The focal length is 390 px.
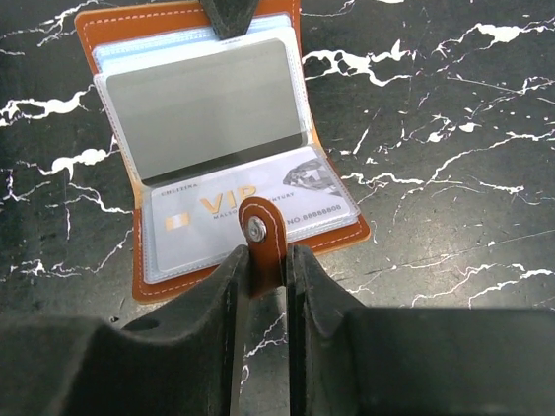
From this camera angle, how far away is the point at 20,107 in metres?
0.215

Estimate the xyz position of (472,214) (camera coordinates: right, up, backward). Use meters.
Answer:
(0.112, -0.004, -0.218)

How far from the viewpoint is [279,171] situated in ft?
0.634

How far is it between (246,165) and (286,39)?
6.6 cm

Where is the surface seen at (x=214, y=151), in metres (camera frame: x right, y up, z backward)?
(-0.032, 0.029, -0.198)

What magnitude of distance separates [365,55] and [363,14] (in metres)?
0.027

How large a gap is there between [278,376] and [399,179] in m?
0.125

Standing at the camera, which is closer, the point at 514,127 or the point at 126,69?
the point at 126,69

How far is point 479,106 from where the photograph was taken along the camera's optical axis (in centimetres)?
22.8

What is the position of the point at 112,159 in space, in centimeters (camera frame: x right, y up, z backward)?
(-8.9, 2.6, -21.3)

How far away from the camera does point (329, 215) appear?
0.557 ft

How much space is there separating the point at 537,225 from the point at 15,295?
0.944ft

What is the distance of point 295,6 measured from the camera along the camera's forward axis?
7.49 inches

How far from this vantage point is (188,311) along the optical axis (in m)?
0.084

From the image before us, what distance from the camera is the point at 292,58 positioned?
0.650 feet

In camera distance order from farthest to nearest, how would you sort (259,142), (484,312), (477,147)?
(477,147)
(259,142)
(484,312)

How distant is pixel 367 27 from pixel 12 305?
0.818 feet

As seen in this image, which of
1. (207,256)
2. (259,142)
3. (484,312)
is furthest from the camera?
(259,142)

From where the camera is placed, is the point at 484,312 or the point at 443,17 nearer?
the point at 484,312

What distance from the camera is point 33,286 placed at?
20.1 cm

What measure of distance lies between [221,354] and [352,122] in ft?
0.543

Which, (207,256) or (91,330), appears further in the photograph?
(207,256)

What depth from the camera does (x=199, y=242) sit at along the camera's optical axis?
16.9cm
